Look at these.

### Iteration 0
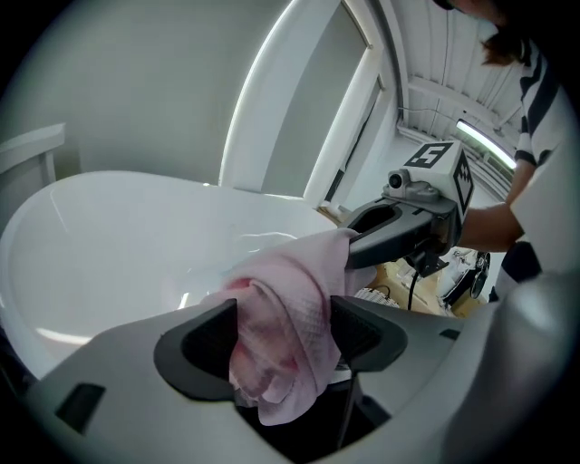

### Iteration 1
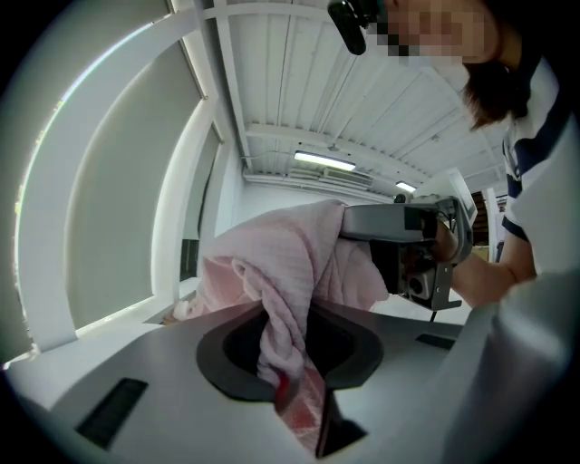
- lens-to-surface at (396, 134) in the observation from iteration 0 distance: 211 cm
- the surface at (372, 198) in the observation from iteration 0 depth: 271 cm
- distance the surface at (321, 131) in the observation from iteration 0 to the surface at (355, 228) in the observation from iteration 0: 138 cm
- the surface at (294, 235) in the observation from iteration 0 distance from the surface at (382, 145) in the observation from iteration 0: 239 cm
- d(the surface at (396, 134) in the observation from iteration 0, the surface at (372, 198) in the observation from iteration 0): 157 cm
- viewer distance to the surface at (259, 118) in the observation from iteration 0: 60 cm
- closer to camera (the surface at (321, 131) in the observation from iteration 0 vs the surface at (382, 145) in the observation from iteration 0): The surface at (321, 131) in the observation from iteration 0
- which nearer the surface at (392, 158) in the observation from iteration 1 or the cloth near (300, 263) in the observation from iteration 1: The cloth near (300, 263) in the observation from iteration 1
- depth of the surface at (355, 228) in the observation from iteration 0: 16 cm
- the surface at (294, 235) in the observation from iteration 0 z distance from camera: 108 cm
